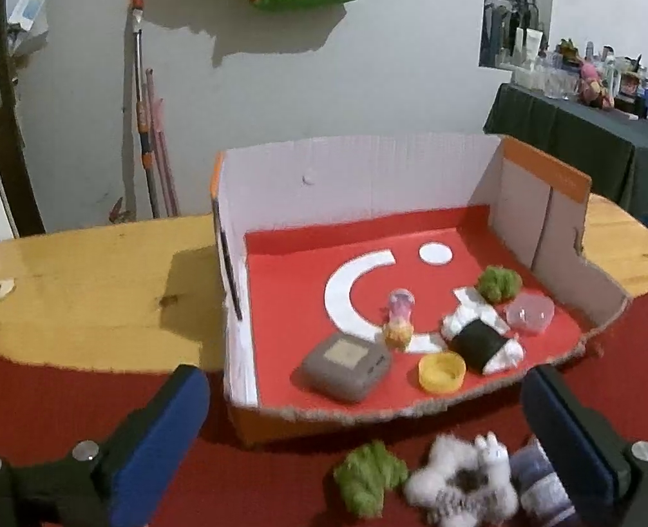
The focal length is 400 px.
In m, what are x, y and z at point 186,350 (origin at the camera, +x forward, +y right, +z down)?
(0.277, -0.102, 0.065)

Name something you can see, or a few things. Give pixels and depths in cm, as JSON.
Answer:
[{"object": "grey case", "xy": [344, 364], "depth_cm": 22.4}, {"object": "cardboard box", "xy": [547, 223], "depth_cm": 29.5}]

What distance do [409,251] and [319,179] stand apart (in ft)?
0.344

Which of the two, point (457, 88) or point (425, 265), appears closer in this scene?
point (425, 265)

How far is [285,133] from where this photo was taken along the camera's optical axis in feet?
3.881

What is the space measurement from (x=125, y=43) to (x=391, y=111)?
0.847 meters

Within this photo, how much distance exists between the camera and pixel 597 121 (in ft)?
2.510

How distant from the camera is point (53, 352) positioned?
0.874 feet

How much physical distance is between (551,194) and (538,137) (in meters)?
0.835

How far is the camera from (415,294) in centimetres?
31.2

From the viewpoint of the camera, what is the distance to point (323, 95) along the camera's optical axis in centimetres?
111.5

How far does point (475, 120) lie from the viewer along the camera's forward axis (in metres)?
1.135

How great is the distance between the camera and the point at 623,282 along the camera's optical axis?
32.0 cm

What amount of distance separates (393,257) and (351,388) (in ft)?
0.543

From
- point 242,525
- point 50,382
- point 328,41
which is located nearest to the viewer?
point 242,525

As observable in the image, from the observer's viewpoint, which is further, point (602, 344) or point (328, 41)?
point (328, 41)

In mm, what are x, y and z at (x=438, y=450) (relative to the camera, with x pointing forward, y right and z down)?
(193, 60, 102)

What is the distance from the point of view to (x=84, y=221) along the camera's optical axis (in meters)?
1.250
